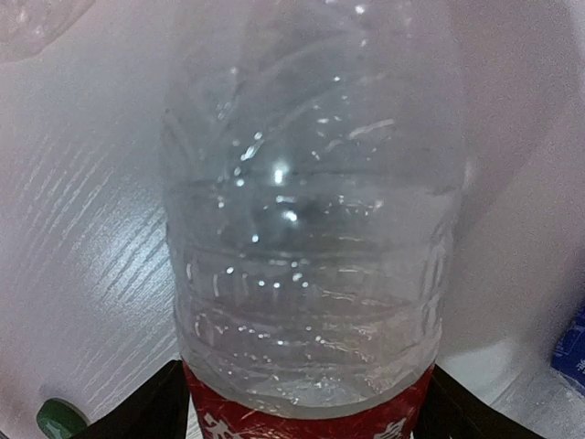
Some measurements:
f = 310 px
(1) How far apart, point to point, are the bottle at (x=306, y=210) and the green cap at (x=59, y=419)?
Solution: 165 mm
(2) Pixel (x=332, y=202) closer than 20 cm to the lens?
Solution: Yes
